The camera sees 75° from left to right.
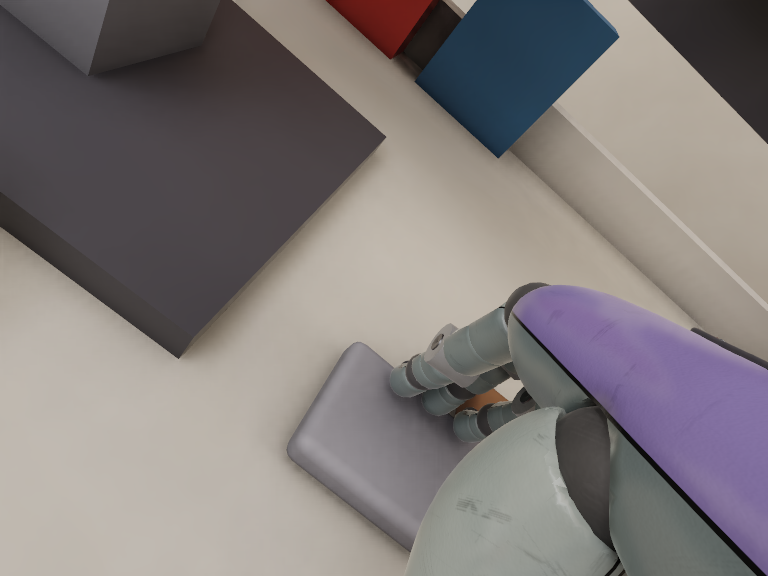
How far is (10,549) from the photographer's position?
12.1 cm

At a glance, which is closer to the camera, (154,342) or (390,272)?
(154,342)

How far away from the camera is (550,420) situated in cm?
8.2

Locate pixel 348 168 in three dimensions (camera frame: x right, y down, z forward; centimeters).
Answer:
(-2.0, -6.8, 28.7)

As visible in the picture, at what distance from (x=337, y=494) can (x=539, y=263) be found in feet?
0.942

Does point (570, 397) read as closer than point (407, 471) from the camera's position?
Yes

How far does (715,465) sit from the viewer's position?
0.190 ft

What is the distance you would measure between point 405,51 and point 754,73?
387 mm

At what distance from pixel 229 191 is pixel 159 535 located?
0.134 metres

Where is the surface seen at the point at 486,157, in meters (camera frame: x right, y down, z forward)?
(0.097, -0.124, 0.479)

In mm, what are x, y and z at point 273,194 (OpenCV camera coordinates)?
(-51, -43, 234)

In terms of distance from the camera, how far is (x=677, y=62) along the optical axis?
96.9 cm

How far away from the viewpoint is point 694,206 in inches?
43.31

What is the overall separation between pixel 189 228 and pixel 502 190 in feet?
1.065

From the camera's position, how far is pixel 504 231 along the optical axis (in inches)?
15.91

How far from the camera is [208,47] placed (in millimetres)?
273

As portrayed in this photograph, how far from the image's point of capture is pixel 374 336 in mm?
242

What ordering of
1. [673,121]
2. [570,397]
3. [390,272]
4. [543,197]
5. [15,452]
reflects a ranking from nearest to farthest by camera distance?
1. [570,397]
2. [15,452]
3. [390,272]
4. [543,197]
5. [673,121]

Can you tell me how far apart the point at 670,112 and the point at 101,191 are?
112.5 cm

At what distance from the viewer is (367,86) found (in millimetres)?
408

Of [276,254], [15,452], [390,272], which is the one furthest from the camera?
[390,272]

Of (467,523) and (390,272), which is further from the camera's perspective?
(390,272)

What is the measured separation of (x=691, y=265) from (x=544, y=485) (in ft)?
1.846
